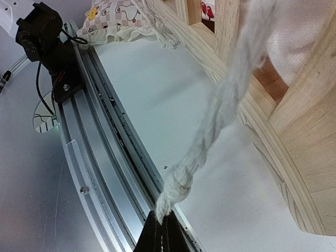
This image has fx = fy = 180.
(1) Depth to the alu track at [112, 157], please.
Solution: 24.6 centimeters
(2) What's the range from the camera to the surface at [22, 225]?
Solution: 22.3 centimeters
(3) depth from camera for the surface at [224, 191]
Solution: 20.9 centimeters
(4) Can you tell how far the surface at [288, 68] is from the camera?
Solution: 7.5 centimeters
(5) Tell me whether the surface at [277, 124] is closer to the camera than the surface at [123, 21].
Solution: Yep
